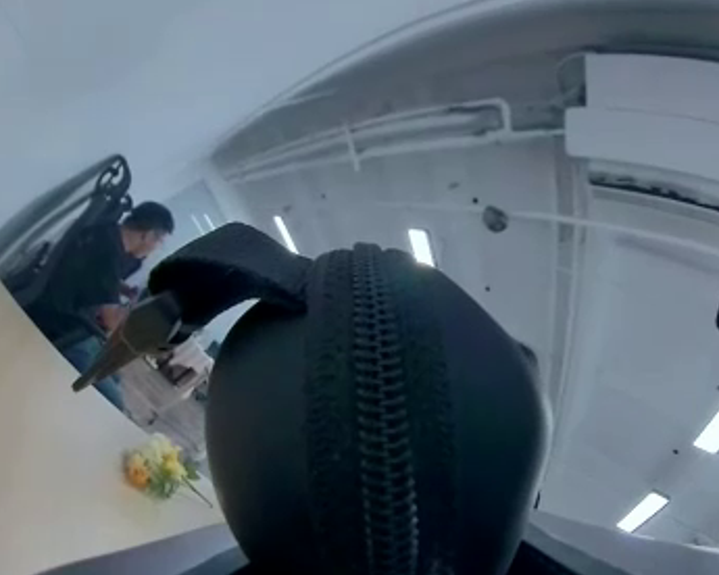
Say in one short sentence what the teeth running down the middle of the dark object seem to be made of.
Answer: They seem to be made of metal or hard plastic.
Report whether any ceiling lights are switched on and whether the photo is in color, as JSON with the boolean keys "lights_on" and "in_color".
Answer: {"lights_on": true, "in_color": true}
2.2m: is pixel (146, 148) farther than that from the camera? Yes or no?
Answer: No.
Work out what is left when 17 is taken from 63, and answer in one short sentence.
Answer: Taking 17 from 63 leaves 46.
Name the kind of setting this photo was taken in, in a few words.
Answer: An indoor room, like an office
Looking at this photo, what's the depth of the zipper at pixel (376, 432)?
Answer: Estimated at 0.06m.
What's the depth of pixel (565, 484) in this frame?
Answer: The camera is 3.25m from pixel (565, 484).
